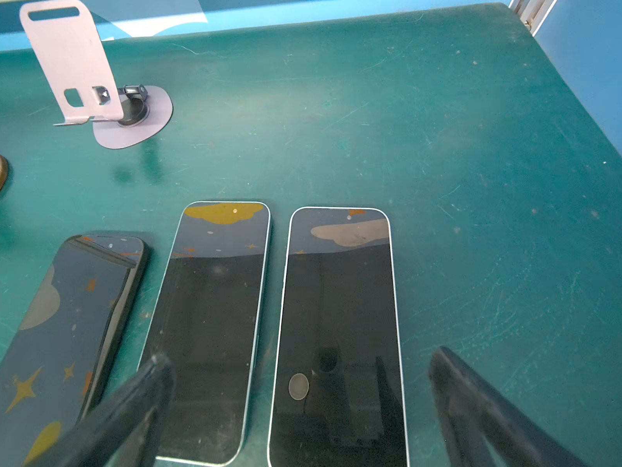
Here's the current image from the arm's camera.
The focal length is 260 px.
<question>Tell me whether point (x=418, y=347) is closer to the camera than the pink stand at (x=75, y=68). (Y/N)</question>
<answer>Y.</answer>
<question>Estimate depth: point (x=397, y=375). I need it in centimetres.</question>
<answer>15.8 centimetres.</answer>
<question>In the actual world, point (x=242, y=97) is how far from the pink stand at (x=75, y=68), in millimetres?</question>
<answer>141 millimetres.</answer>
